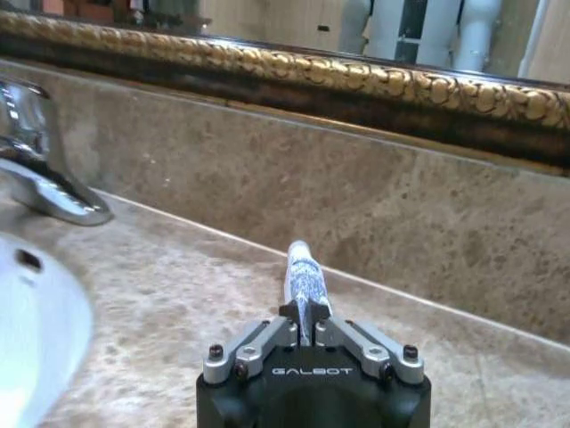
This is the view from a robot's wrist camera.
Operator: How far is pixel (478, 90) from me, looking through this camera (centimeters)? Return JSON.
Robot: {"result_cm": 25.8}
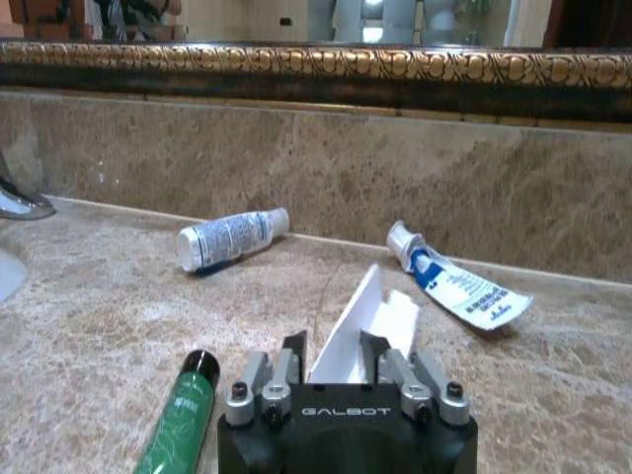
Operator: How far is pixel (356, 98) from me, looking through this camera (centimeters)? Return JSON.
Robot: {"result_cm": 38.0}
